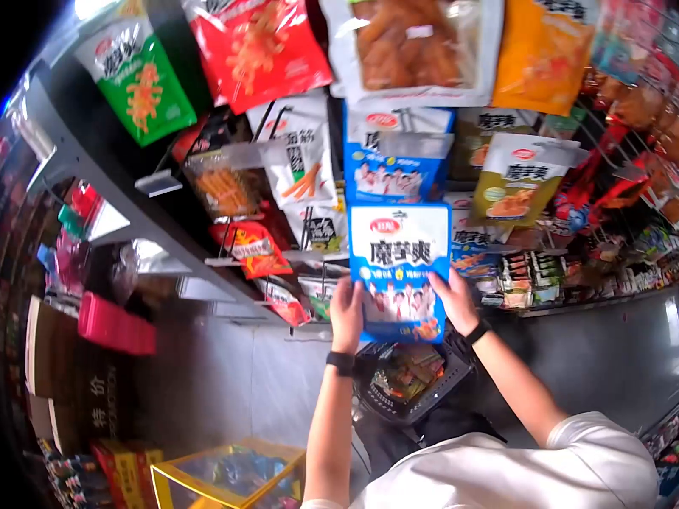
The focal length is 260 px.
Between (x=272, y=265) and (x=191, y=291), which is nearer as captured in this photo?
(x=272, y=265)

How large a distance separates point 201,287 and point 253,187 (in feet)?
2.87

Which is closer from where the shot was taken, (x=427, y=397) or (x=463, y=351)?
(x=463, y=351)

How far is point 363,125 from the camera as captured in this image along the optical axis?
0.39m

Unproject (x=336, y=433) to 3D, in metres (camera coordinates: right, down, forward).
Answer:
(-0.014, 0.265, 0.323)

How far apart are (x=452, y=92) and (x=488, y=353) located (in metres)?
0.40

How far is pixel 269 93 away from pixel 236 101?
0.05 metres

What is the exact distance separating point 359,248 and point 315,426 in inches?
11.64

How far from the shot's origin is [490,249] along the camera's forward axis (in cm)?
63.8

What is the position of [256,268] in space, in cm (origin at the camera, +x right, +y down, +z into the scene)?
(-26.7, 4.3, 80.9)

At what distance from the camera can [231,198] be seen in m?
0.51

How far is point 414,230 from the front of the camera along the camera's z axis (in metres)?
0.40

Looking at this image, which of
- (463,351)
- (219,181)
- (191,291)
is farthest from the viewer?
(191,291)

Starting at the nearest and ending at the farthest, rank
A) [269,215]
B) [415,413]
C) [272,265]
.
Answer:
[269,215] → [272,265] → [415,413]

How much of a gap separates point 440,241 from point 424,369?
97.3cm

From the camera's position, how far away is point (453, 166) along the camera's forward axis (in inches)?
22.27

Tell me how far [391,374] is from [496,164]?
1.10m

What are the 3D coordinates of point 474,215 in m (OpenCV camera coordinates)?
(0.268, -0.081, 0.470)

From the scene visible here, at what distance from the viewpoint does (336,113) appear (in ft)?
1.37

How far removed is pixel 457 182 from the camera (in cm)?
60.7

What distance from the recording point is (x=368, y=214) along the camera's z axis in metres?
0.41

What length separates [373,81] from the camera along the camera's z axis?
0.820 ft
